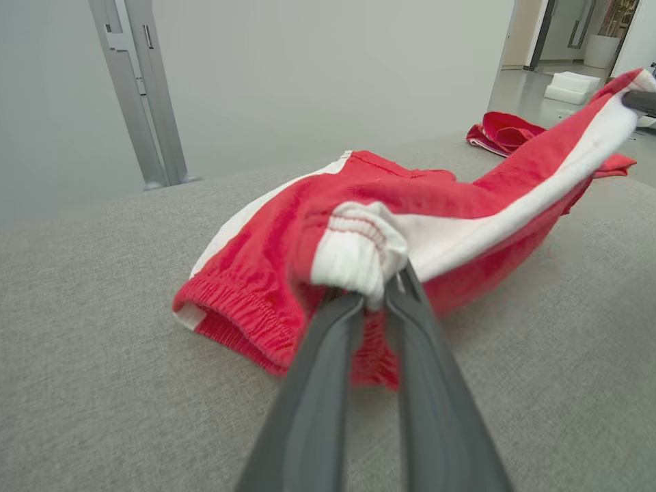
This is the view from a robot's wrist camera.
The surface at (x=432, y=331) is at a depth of 2.7 in.
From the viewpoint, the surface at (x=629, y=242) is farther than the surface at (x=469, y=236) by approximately 6.8 in.
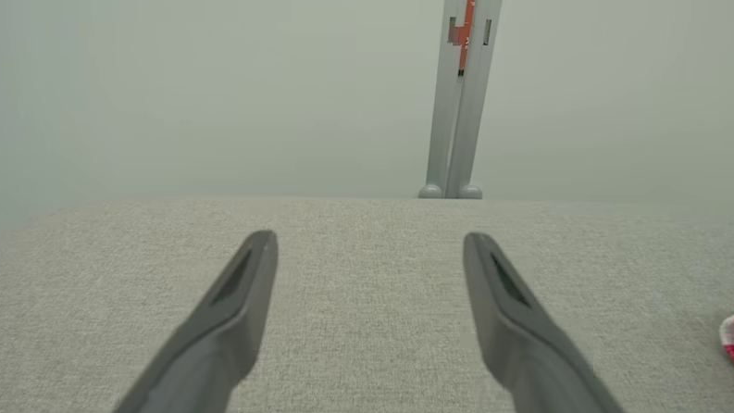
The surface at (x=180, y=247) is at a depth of 13.6 in.
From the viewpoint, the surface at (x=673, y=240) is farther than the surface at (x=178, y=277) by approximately 2.8 in.
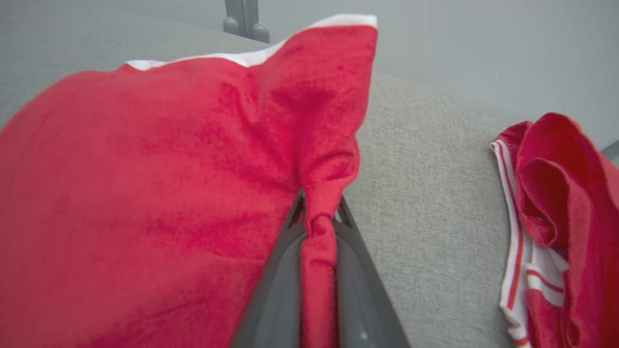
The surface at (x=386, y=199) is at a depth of 6.3 in.
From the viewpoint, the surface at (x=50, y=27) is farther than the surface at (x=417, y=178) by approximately 1.7 in.
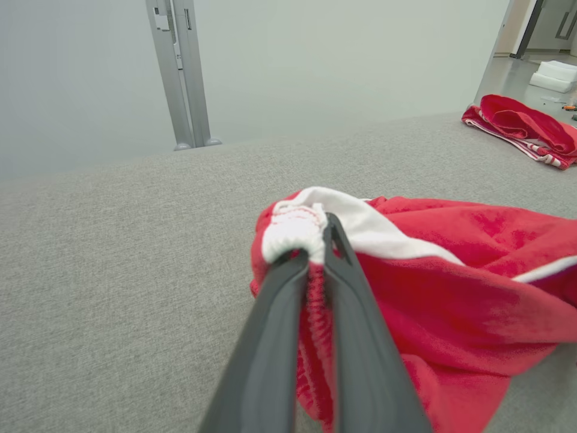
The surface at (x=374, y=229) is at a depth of 4.1 in.
